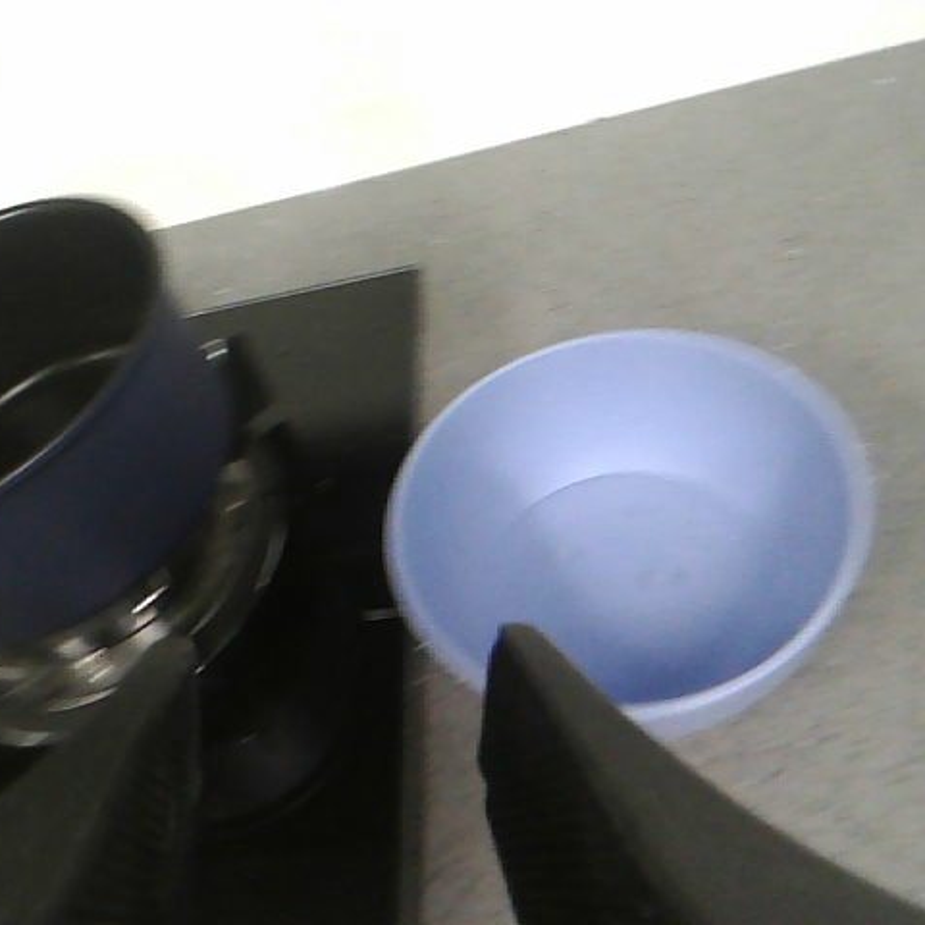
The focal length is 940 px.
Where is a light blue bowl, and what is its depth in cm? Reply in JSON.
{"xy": [646, 496], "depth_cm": 37.3}
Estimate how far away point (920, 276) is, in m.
0.412
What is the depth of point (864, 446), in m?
0.369
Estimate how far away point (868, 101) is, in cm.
49.3
